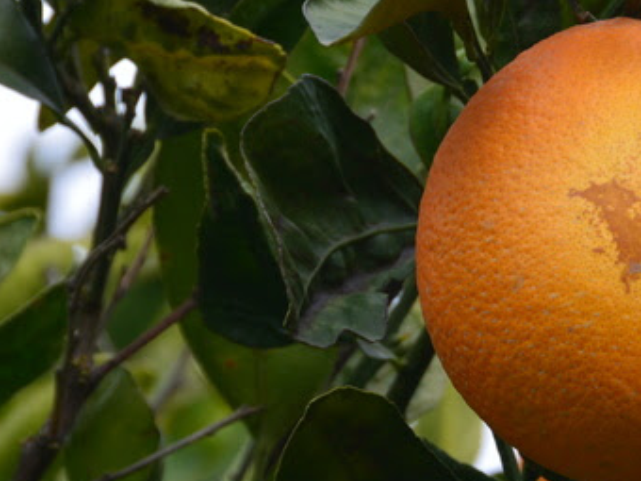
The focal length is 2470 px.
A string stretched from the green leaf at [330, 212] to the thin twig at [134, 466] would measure 10.1 cm.
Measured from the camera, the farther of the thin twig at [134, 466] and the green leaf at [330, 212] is the thin twig.
